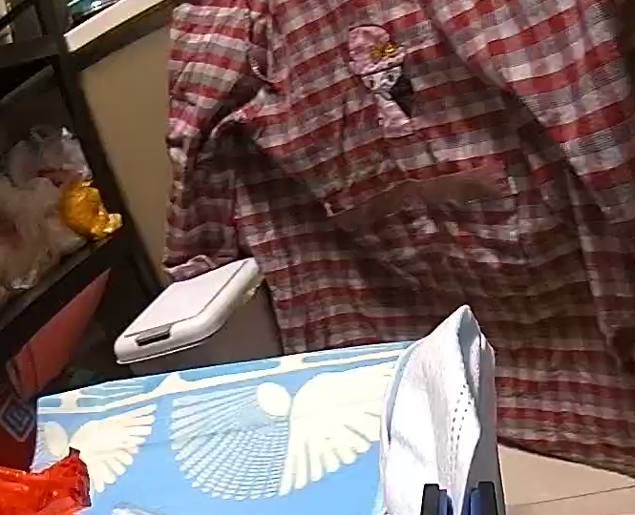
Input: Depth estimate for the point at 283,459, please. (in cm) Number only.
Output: 46.2
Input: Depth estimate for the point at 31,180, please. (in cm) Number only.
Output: 95.4
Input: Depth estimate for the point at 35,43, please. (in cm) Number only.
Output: 83.4
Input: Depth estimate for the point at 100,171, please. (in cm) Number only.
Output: 96.5
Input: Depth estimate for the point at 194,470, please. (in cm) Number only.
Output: 49.4
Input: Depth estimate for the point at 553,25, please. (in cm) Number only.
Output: 44.0
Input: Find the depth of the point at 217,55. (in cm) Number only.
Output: 82.4
